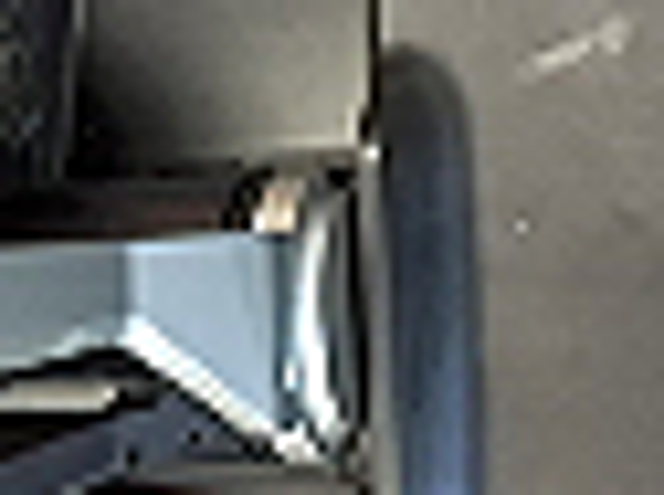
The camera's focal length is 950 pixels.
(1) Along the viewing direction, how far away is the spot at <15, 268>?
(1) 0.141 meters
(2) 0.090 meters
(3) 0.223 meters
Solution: 3
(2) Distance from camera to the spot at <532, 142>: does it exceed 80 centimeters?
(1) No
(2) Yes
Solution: 1
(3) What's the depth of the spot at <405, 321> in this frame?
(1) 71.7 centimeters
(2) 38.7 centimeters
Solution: 2
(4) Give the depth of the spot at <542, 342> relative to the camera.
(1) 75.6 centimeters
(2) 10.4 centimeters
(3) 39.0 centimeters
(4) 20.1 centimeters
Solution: 3
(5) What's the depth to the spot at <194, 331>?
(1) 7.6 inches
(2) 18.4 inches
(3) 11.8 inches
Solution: 3
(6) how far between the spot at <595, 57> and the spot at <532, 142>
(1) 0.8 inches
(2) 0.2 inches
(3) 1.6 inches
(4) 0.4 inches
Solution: 3
